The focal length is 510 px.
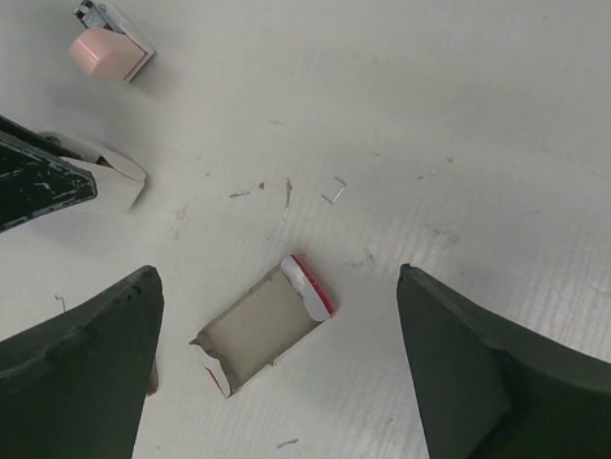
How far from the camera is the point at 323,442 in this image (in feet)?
0.857

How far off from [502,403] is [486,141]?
0.189 m

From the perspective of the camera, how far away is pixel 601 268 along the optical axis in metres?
0.229

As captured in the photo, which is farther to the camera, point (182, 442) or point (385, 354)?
point (182, 442)

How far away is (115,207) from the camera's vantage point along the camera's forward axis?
0.301 metres

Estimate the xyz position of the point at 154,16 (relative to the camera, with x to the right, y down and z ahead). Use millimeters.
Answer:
(-97, -136, 315)

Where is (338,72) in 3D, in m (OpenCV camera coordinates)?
(0.018, -0.086, 0.274)

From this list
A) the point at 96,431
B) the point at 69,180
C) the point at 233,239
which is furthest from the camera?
the point at 233,239

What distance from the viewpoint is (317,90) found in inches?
10.90

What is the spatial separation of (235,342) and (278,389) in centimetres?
3.4

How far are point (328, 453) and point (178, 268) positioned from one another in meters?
0.130

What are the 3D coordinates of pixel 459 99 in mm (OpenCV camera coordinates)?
(77, -65, 253)

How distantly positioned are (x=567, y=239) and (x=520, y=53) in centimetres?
9.2

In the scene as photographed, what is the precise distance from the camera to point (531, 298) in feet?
0.778

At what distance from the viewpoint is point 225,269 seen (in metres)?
0.286

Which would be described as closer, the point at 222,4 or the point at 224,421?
the point at 224,421

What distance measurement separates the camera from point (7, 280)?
336mm

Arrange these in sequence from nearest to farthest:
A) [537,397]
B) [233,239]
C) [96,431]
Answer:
[537,397] < [96,431] < [233,239]

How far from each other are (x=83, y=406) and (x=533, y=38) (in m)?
0.248

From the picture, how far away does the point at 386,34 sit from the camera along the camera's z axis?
267 millimetres

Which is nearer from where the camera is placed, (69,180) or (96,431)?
(96,431)

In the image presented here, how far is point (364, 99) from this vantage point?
26.8cm

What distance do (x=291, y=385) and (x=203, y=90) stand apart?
0.581ft
